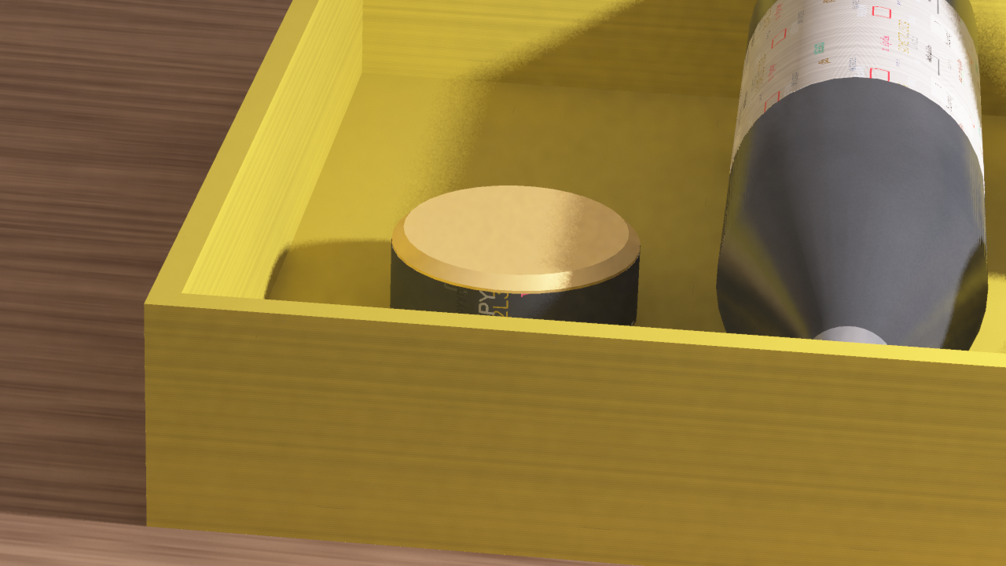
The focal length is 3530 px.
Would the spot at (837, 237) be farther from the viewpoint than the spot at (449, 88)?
No
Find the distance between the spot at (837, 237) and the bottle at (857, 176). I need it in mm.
About 26 mm
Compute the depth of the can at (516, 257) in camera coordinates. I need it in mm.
About 1181 mm
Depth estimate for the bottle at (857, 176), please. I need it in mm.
About 1123 mm
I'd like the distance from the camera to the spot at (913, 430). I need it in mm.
About 1039 mm
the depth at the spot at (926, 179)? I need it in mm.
About 1130 mm
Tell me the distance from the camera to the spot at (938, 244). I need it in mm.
About 1118 mm
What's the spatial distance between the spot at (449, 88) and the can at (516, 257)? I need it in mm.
About 250 mm
